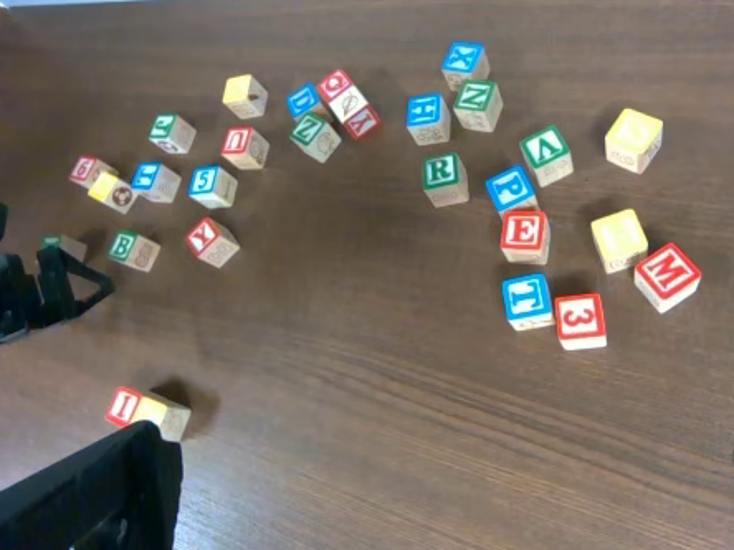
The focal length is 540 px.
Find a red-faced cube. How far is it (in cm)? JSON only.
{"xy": [577, 309], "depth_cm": 35.9}
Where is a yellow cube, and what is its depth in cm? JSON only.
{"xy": [622, 245], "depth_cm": 36.7}
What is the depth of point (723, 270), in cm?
36.8
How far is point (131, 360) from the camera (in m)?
0.508
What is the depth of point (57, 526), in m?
0.065
